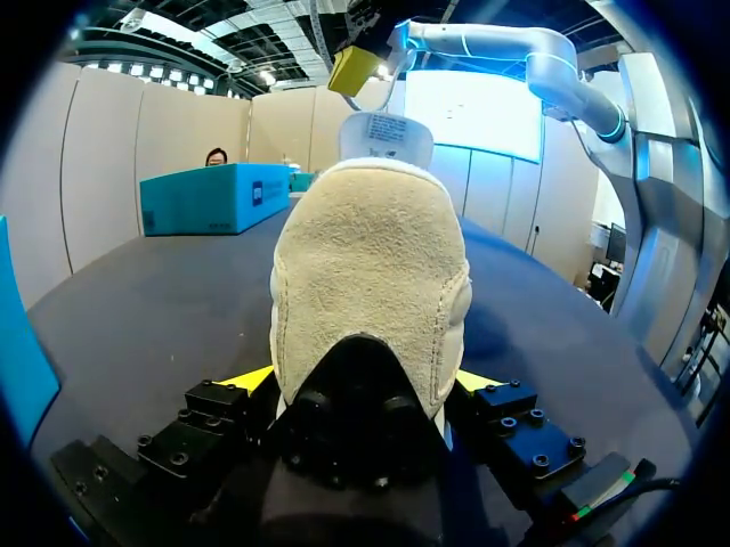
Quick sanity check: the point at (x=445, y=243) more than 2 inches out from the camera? Yes
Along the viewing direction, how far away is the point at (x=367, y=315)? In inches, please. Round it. 3
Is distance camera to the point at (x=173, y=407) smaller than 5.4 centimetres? No
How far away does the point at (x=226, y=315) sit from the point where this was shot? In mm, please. 190
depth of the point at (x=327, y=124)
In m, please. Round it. 2.07
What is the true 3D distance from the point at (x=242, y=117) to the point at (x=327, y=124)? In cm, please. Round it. 114
